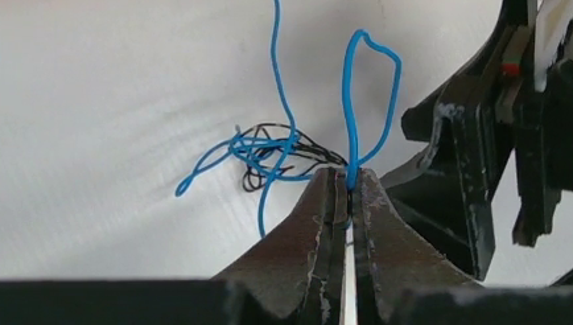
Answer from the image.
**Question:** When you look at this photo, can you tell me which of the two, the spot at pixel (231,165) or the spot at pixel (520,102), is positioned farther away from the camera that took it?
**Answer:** The spot at pixel (231,165).

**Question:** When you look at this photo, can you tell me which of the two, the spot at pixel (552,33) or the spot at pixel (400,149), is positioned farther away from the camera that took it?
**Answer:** The spot at pixel (400,149).

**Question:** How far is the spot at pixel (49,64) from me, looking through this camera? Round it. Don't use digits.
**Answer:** Thirty-two centimetres.

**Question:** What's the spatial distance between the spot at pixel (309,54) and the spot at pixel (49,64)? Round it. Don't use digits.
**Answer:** Fifteen centimetres.

